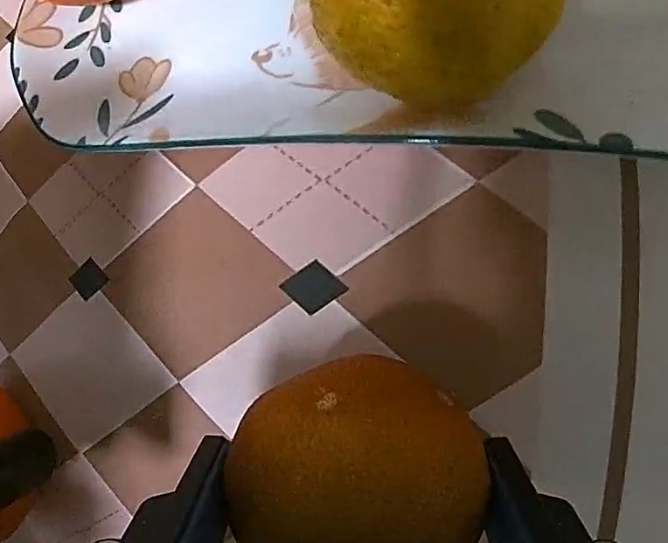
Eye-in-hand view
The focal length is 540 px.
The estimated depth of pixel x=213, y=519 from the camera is 9.1 centimeters.
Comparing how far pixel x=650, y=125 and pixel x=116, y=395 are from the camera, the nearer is pixel x=650, y=125.
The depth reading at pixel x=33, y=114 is 15.4 centimeters.
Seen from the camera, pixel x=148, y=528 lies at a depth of 7.8 centimeters.
